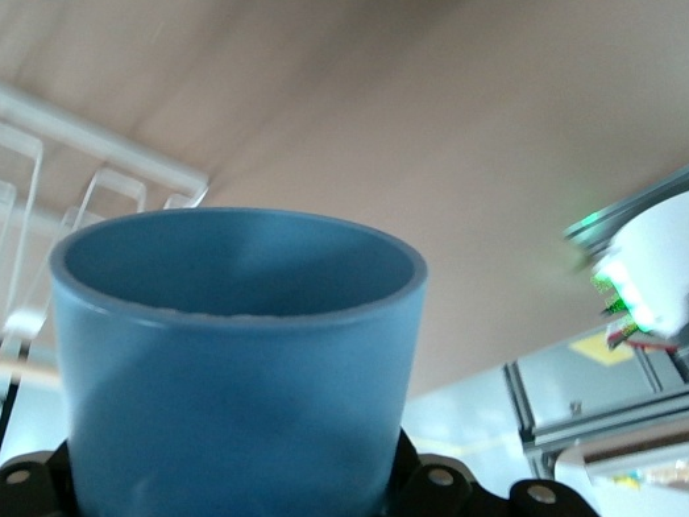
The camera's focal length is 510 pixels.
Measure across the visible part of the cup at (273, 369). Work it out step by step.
True size ≈ 6.6 cm
Opposite edges: (61, 369), (411, 369)
Size in the image = 411 − 61 = 350 px
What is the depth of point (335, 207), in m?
0.478
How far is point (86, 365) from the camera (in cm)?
8.7
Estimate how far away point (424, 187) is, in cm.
45.8
